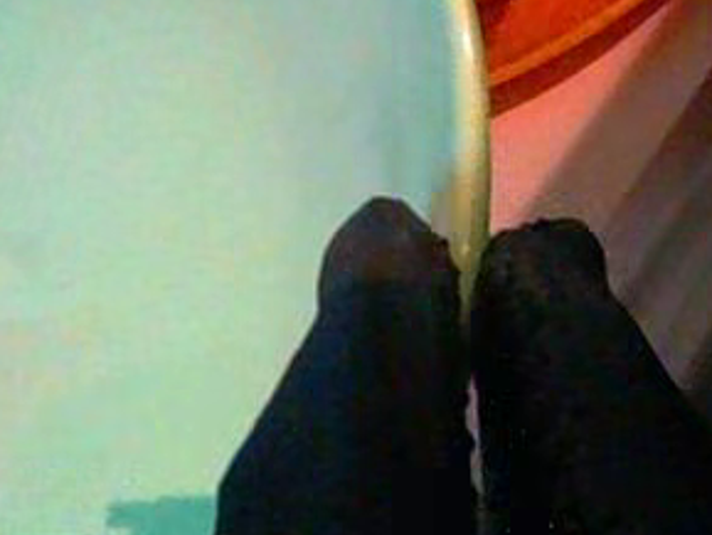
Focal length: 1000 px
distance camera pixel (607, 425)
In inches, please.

2.7 inches

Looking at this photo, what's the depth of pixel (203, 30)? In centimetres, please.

17.2 centimetres

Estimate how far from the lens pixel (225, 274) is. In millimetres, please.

161 millimetres

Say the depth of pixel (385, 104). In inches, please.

5.1 inches

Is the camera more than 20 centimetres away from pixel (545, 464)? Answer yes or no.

no

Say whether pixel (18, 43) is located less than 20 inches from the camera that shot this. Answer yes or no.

yes

